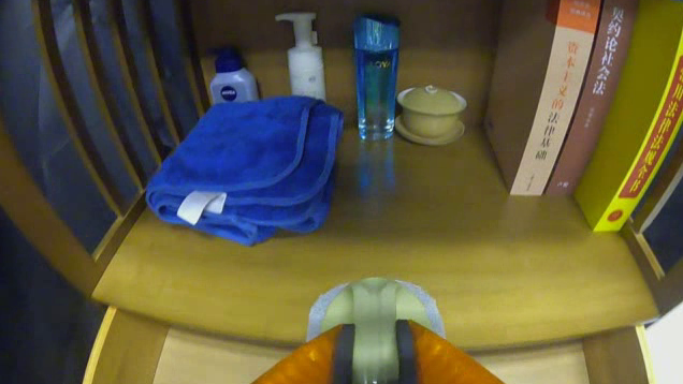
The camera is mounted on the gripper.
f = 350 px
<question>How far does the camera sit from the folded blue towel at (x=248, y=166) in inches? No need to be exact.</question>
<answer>12 in</answer>
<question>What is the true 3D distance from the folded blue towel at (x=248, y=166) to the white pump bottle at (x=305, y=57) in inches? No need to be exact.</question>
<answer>7 in</answer>
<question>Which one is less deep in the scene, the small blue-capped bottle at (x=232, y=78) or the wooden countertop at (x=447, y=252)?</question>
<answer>the wooden countertop</answer>
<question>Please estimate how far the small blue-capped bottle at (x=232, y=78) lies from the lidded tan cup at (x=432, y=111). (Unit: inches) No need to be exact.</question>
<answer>10 in</answer>
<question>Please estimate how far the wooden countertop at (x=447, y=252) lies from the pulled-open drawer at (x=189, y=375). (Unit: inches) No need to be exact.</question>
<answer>13 in</answer>
